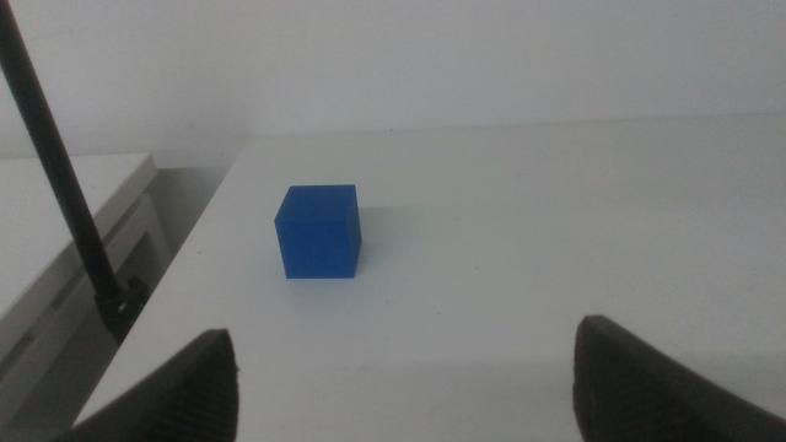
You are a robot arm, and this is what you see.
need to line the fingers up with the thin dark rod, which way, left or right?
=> left
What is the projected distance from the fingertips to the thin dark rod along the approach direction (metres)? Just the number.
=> 0.297
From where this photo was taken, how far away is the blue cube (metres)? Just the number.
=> 0.369
